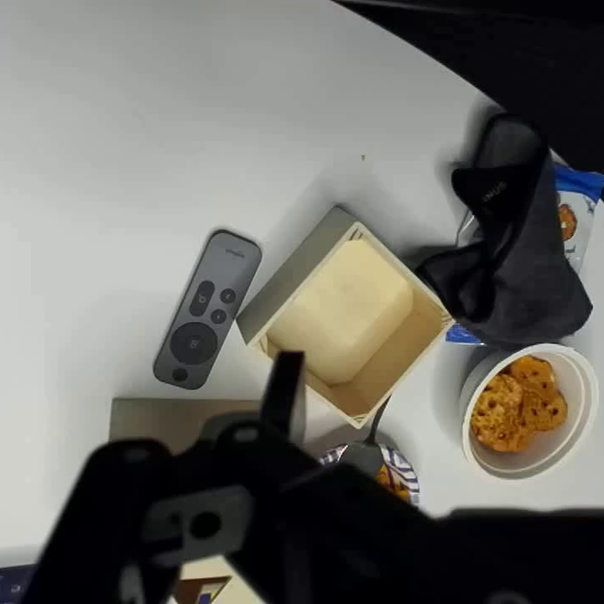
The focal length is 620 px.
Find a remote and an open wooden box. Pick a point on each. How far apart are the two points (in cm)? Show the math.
Remote: at (208, 311), depth ≈ 52.3 cm
Open wooden box: at (295, 273), depth ≈ 50.7 cm
Offset in the image plane ≈ 8.2 cm
Depth offset = 52.3 − 50.7 = 1.6 cm
Total distance = √(offset in the image plane² + depth offset²) = √(8.2² + 1.6²) = 8.4 cm
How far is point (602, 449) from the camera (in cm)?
73.6
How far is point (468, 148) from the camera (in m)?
0.56
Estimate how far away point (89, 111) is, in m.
0.45
